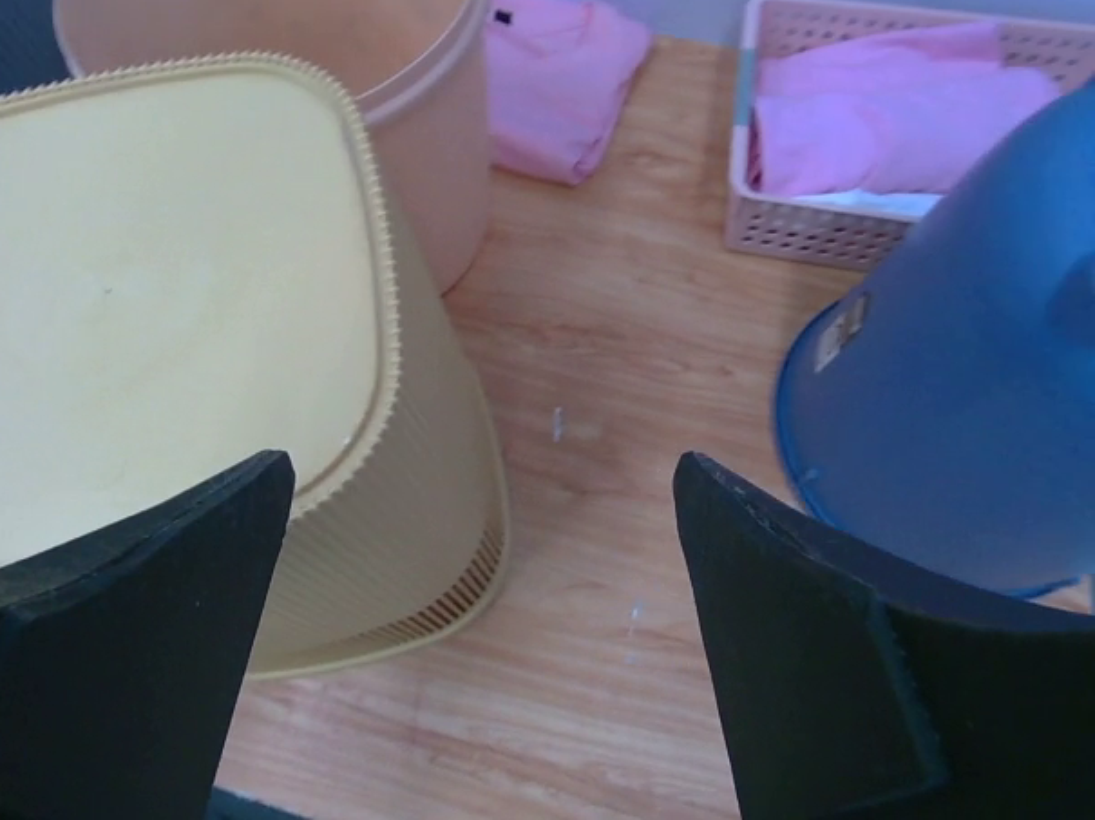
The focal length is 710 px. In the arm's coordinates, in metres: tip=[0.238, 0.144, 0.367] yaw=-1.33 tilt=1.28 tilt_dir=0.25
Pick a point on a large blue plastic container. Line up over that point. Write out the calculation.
Large blue plastic container: pixel (936, 402)
Going straight down, the gripper lands at: (518, 620)
Offset right in the picture ≈ 0.210 m
Offset up in the picture ≈ 0.085 m
Picture right, in the arm's axes = (cos(yaw), sin(yaw)) = (cos(-1.33), sin(-1.33)) = (0.238, -0.971)
Picture up, in the arm's axes = (-sin(yaw), cos(yaw)) = (0.971, 0.238)
Move = offset right · picture right + offset up · picture up = 0.210 · (0.238, -0.971) + 0.085 · (0.971, 0.238) = (0.133, -0.184) m
Goal = tip + move = (0.238, 0.144) + (0.133, -0.184) = (0.371, -0.040) m
Distance to move = √(0.133² + (-0.184)²) = 0.227 m
Lined up to begin with (within 0.02 m)? 0.227 ≥ 0.02, so no
